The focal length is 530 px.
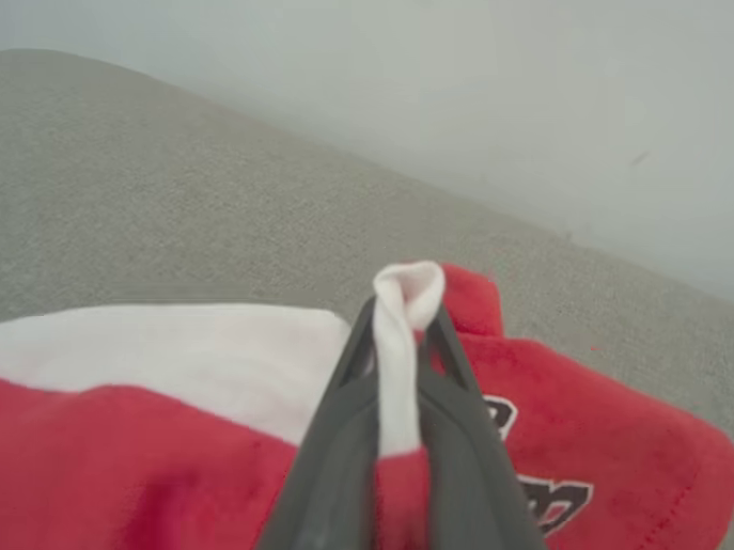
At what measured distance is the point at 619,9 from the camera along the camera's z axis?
12.98 inches

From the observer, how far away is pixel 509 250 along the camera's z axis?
12.18 inches

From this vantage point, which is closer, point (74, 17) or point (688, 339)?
point (688, 339)

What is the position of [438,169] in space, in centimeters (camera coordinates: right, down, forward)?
(6.7, -9.7, 47.4)

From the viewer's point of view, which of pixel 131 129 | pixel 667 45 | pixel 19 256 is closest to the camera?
pixel 19 256

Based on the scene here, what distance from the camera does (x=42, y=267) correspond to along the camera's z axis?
256 mm

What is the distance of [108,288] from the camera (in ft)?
0.82

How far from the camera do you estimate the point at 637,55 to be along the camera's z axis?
33.8 centimetres

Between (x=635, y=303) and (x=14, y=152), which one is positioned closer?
(x=635, y=303)

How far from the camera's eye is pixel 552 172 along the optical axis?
41.5 cm

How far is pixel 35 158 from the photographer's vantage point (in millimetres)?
329

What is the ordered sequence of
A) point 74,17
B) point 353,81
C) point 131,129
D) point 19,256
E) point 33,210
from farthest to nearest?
point 74,17, point 353,81, point 131,129, point 33,210, point 19,256

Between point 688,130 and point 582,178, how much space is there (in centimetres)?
8.4

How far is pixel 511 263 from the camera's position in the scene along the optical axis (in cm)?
29.9

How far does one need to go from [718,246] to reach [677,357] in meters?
0.18

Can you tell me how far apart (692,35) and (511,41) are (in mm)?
124

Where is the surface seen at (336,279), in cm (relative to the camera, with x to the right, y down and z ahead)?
(-1.5, 0.2, 27.0)

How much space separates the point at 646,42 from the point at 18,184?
0.40 m

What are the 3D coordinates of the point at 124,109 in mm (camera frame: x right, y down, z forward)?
(-175, -121, 394)

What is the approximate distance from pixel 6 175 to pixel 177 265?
131mm

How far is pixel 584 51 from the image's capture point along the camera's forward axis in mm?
355

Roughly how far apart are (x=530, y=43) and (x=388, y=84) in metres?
0.13

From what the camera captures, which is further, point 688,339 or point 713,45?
point 713,45
